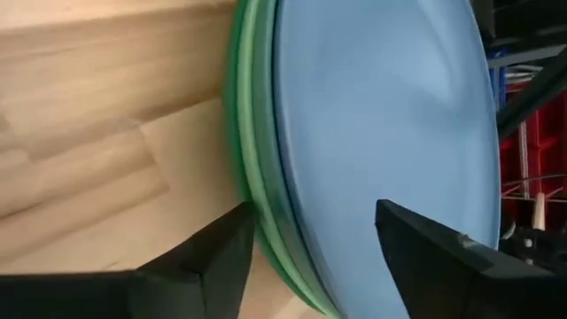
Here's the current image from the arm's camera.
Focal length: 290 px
(1) To get my fingers lined up with the blue plate @ [388, 136], which way and how far do I move sideways? Tell me briefly.
Solution: Roughly 59 mm to the right.
(2) My hand camera: how far up or down to the blue plate @ [388, 136] from my aim? Tell me briefly.
Solution: Go 3 mm up.
(3) For this image, determine the depth of the blue plate @ [388, 136]. Tell me briefly.
Solution: Maybe 194 mm.
